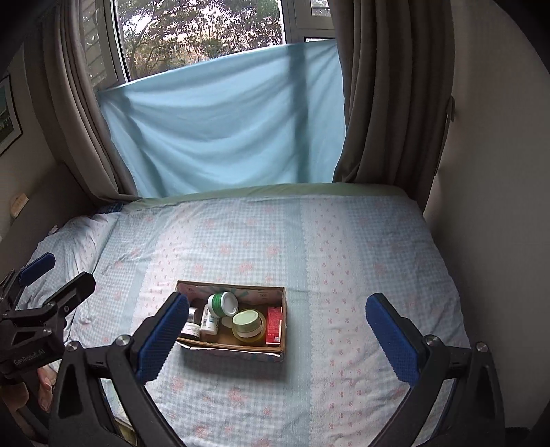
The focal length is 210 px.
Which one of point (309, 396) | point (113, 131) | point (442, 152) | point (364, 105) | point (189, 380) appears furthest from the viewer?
point (113, 131)

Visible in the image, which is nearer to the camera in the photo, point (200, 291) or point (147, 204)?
point (200, 291)

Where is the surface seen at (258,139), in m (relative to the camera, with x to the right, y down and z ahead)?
(-0.085, -0.483, 0.979)

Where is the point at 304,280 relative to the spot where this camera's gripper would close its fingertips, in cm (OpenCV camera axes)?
(8.6, 10.0, 49.8)

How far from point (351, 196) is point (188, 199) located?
2.433ft

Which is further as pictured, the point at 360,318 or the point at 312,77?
the point at 312,77

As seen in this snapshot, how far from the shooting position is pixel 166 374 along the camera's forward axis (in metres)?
0.457

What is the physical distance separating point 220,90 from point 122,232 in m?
0.843

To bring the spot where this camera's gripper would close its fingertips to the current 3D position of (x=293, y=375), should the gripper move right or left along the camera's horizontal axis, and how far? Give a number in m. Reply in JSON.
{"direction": "right", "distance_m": 0.045}

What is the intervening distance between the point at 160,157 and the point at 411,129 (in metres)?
1.306

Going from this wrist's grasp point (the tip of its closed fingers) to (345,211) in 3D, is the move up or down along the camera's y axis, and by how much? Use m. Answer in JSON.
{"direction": "up", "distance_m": 0.128}

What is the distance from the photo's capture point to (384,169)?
0.855 metres

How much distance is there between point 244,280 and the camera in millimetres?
648

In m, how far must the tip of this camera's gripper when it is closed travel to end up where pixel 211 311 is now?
0.461

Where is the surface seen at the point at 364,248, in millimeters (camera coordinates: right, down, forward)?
(301, 43, 670)

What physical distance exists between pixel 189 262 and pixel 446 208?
1099mm

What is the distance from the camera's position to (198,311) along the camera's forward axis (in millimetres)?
562

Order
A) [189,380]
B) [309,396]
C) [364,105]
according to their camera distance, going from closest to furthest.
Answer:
[309,396], [189,380], [364,105]

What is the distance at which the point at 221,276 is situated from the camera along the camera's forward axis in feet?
2.182

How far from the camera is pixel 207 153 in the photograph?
103.6 cm

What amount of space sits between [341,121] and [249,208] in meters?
0.614

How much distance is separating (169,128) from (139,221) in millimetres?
513

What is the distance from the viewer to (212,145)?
1002mm

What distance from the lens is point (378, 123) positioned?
652 millimetres

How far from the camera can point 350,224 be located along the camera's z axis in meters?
0.741

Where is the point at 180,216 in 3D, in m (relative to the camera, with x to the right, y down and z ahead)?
(-0.420, -0.085, 0.872)

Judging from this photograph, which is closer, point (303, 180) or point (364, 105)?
point (364, 105)
